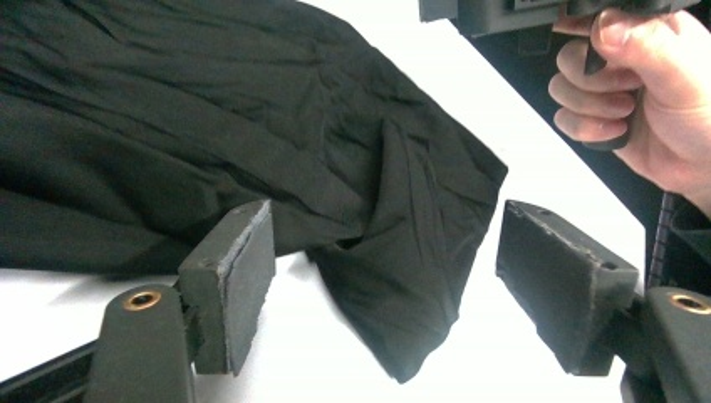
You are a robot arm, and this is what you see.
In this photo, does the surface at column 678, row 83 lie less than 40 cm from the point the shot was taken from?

yes

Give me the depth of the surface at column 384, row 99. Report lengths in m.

0.221 m

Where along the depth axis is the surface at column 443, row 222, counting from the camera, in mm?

191 mm

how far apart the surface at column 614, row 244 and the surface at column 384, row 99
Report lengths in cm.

22.5 cm

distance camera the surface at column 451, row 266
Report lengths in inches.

7.0 in

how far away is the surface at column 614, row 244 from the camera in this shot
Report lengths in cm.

29.2 cm

